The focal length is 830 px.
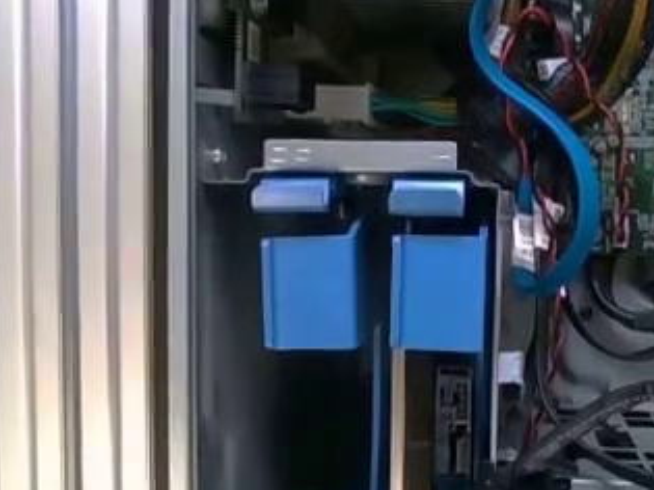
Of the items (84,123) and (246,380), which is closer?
(246,380)

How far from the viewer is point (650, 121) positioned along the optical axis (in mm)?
298

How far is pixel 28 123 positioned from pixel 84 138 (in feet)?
0.084

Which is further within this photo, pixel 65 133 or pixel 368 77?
pixel 65 133

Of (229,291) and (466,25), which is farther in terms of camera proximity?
(466,25)

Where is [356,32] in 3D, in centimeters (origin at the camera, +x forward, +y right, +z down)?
(28.5, 1.0, -7.3)

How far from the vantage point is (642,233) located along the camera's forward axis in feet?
0.987

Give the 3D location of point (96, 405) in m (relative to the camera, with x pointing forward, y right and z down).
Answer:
(0.370, -0.099, 0.070)

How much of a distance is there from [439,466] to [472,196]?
6.3 cm

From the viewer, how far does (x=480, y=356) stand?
0.188 meters

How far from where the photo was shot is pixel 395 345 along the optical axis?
186mm

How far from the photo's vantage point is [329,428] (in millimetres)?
314

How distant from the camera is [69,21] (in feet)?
1.199

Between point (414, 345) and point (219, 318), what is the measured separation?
0.051 meters

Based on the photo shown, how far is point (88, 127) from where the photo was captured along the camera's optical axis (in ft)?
1.201

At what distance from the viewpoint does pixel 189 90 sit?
18.4 cm

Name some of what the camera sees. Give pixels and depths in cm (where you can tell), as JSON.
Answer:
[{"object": "blue cable", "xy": [586, 192]}, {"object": "disk", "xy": [447, 410], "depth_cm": 19.0}]

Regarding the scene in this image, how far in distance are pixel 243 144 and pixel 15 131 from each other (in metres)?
0.203
